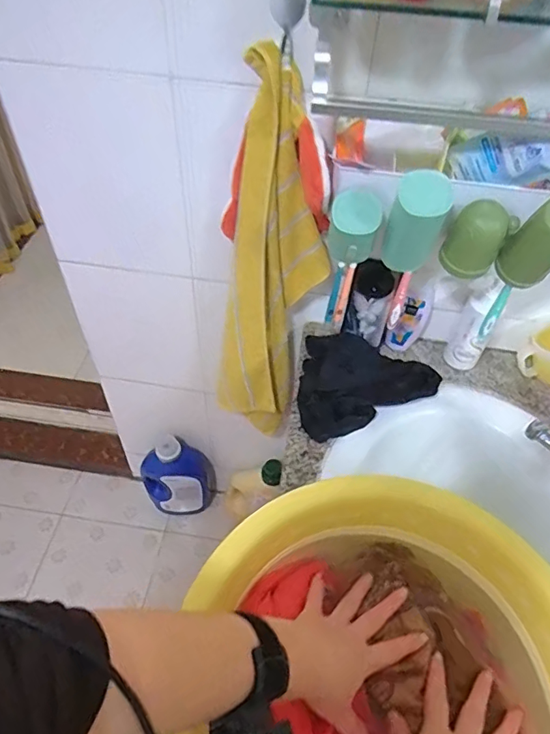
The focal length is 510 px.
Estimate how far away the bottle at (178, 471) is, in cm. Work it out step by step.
Edge pixels: (176, 436), (176, 515)
Actual span ≈ 21.5 cm
Span in pixels = 515 - 436 = 79 px
Depth = focal length × actual span / span in pixels = 510 × 21.5 / 79 = 138.8 cm
